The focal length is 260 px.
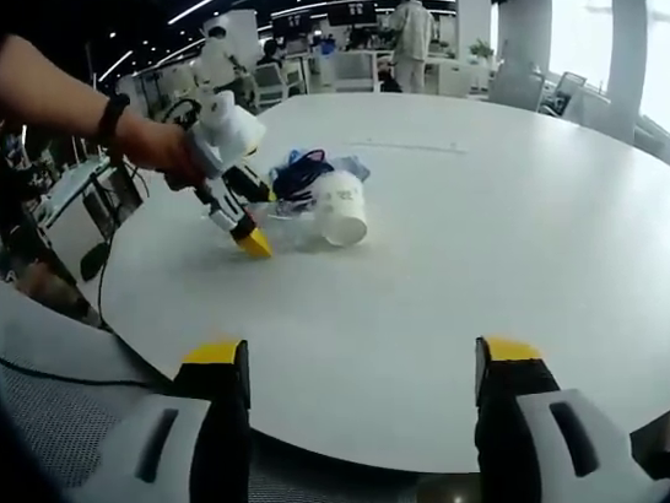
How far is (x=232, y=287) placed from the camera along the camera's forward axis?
11.98 inches

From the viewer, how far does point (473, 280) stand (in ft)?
0.866

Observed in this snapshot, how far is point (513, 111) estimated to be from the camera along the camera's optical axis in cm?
74.6

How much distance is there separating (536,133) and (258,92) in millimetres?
2916

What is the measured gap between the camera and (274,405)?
201 mm

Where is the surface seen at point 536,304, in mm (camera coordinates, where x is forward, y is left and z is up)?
(221, -222, -65)

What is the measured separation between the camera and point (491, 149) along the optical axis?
19.32 inches

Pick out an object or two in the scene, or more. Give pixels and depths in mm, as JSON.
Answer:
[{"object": "round white table", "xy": [515, 225], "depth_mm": 312}, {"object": "bottle", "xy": [285, 231], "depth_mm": 367}, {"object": "blue packet", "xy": [300, 178], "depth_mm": 386}, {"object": "cup", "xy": [341, 207], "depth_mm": 305}]

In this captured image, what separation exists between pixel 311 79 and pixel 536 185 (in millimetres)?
4025

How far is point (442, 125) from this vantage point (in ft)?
2.018

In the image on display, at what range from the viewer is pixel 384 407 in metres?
0.188

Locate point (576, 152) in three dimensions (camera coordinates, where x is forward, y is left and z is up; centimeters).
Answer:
(46.8, -70.0, 27.8)

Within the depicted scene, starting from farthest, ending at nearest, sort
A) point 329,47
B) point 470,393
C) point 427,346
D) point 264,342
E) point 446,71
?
point 329,47
point 446,71
point 264,342
point 427,346
point 470,393

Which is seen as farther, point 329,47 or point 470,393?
point 329,47

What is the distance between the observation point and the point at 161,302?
29.7cm

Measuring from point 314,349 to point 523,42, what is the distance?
215.77 inches

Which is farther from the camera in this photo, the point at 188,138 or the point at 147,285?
the point at 147,285

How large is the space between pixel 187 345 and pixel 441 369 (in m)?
0.268
